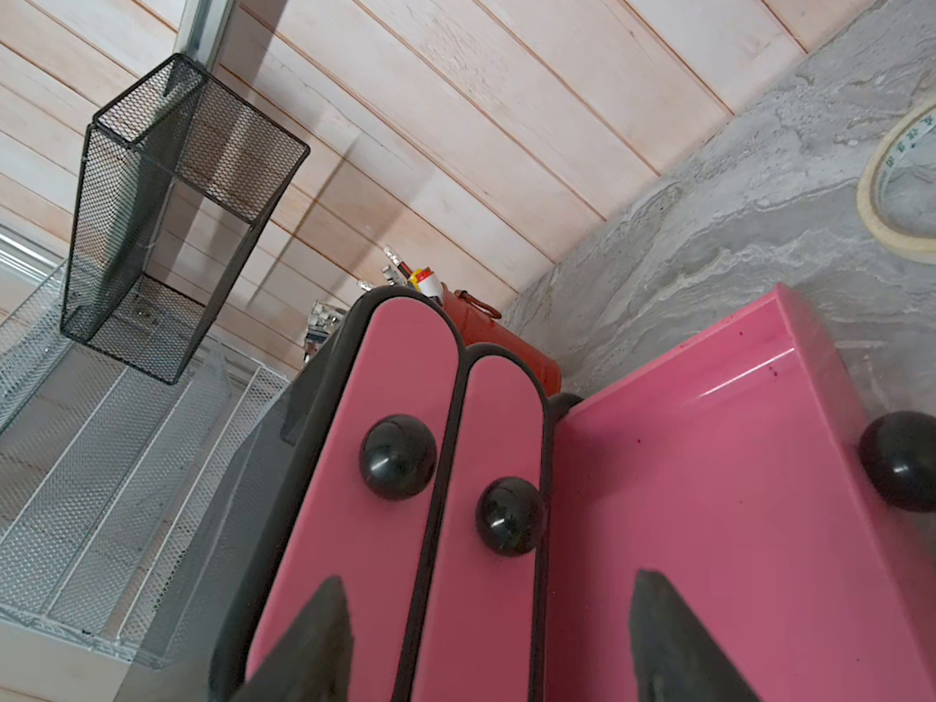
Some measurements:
### How much distance separates the camera from the black knob at pixel x=400, y=442? [centimeters] Tell me briefly.
The depth is 20.9 cm.

### Teleop here, how wide is the black knob at pixel x=400, y=442 so I can set the jaws? [centimeters] Tell me briefly.
I'd say 2.9 cm.

